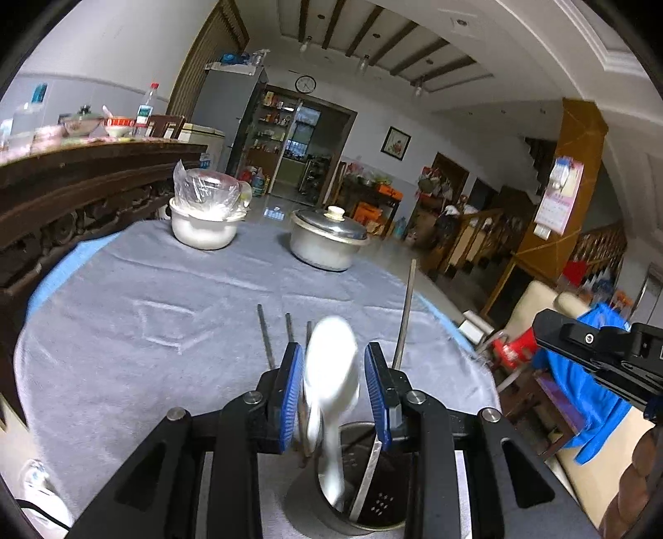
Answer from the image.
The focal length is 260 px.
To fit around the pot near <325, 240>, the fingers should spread 19.4cm.
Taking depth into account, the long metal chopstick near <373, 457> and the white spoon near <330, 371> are 8.5cm apart.
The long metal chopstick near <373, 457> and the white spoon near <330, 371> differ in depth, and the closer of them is the white spoon.
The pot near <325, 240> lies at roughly 57.4cm from the camera.
